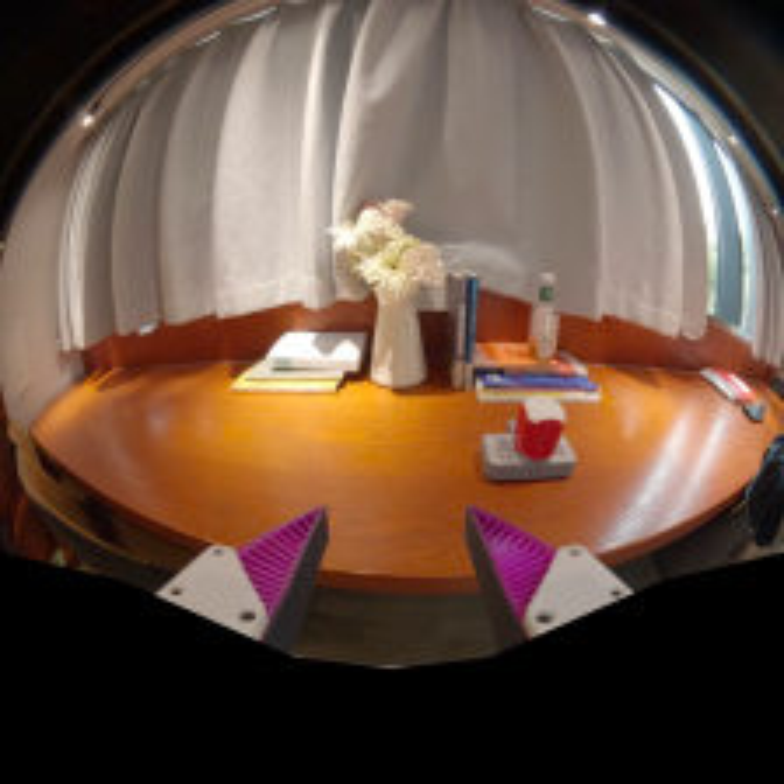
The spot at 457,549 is 0.0 cm above the tabletop.
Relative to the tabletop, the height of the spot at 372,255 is 28.2 cm.
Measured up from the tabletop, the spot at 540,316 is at 15.8 cm.
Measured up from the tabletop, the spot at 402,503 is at 0.0 cm.
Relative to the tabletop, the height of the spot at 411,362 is 5.4 cm.
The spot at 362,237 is 31.8 cm above the tabletop.
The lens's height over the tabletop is 30.3 cm.
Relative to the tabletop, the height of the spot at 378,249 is 29.3 cm.
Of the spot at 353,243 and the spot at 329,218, the spot at 353,243 is lower.
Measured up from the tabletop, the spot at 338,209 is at 38.2 cm.
